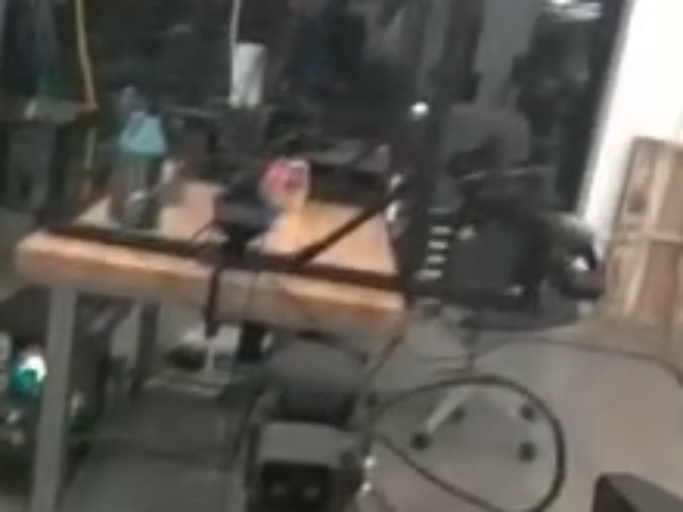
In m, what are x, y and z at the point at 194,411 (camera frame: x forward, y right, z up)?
(2.749, -0.406, -0.431)

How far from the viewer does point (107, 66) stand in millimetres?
4387

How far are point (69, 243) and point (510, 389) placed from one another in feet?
7.394

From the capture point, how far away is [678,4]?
446.1cm

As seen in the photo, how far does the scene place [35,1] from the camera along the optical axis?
4.368 m

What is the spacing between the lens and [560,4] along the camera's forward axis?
4.601m

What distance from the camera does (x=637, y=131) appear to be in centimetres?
460.4

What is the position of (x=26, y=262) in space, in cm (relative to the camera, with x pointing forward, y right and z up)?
(187.4, -58.6, -1.4)

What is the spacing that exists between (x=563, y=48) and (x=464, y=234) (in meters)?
2.567

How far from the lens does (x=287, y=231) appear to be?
7.231 feet

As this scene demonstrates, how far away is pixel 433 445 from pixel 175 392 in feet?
2.955

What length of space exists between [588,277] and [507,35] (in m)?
3.039

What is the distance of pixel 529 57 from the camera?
466.7 cm

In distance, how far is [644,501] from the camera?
9.4 cm

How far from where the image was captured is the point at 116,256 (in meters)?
1.918

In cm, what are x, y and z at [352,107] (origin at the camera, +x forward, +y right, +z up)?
(393.4, 4.2, 56.4)
